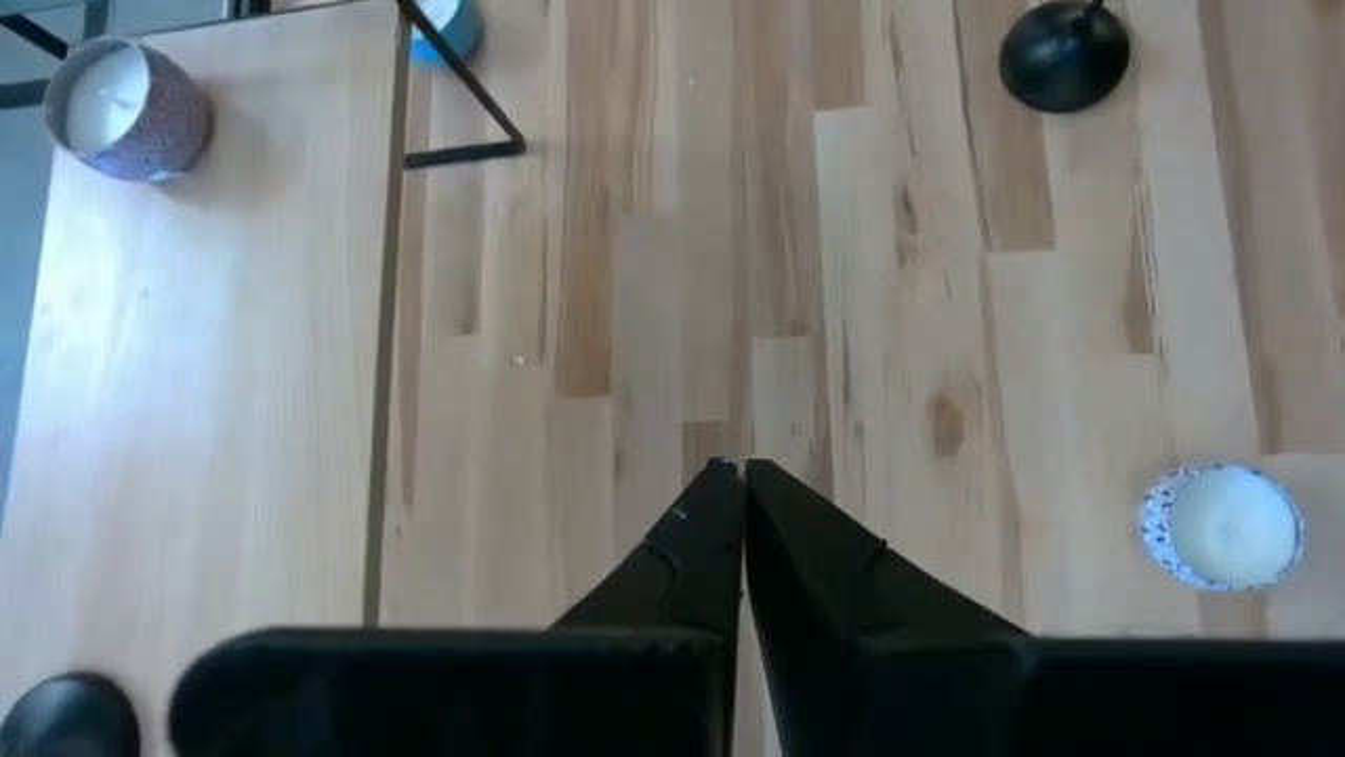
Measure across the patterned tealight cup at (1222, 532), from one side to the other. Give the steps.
True size ≈ 6.1 cm
Edge pixels: (1222, 463), (1222, 591)
Size in the image = 591 - 463 = 128 px
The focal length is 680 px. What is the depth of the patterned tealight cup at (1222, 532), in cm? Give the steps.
Depth = focal length × true size / size in the image = 680 × 6.1 / 128 = 32.4 cm
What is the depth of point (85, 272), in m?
0.337
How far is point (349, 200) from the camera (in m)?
0.313
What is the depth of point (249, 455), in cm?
30.4
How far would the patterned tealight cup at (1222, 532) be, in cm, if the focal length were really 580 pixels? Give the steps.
Depth = focal length × true size / size in the image = 580 × 6.1 / 128 = 27.6 cm
